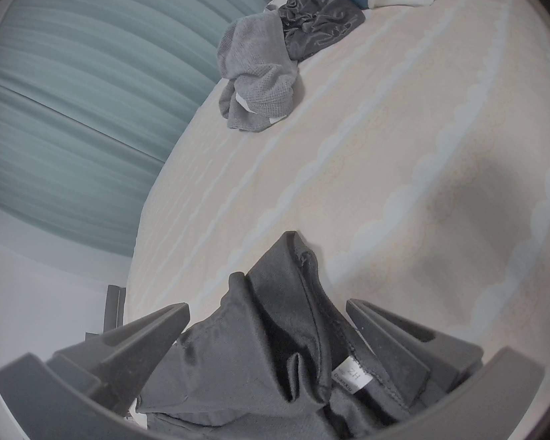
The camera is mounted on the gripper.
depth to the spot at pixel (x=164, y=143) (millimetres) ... 1166
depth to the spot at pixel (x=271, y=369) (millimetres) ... 90
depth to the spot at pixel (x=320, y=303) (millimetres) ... 100
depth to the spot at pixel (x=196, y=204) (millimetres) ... 299
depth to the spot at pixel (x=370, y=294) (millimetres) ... 89
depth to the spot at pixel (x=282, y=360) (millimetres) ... 93
